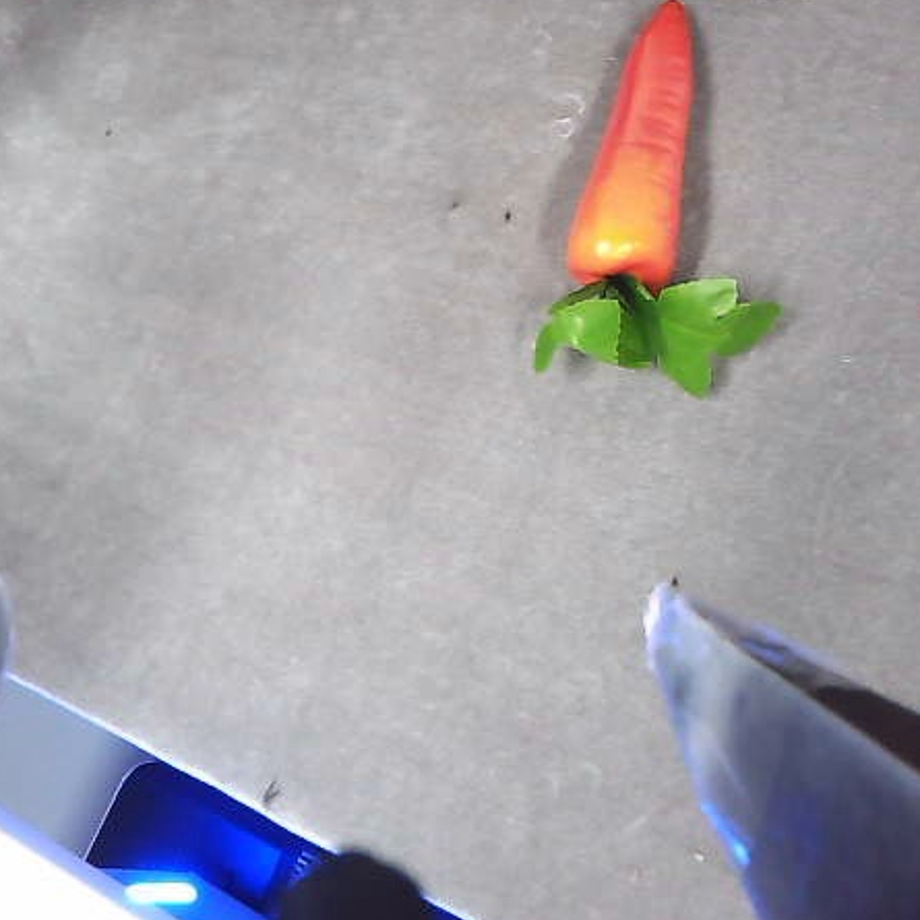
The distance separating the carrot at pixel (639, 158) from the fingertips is 28 cm.
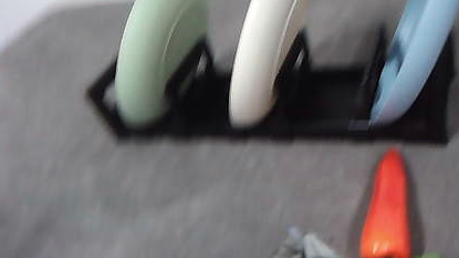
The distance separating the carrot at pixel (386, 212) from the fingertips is 28 cm.
